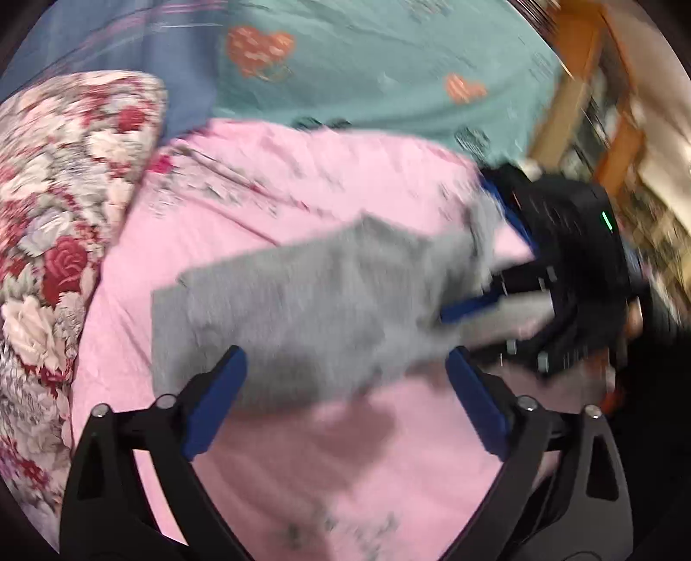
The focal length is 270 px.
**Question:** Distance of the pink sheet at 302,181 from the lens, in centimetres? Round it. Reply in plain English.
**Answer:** Looks like 43 centimetres.

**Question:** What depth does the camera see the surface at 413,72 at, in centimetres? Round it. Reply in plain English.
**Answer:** Approximately 57 centimetres.

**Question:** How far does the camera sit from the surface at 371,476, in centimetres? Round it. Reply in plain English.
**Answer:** Around 18 centimetres.

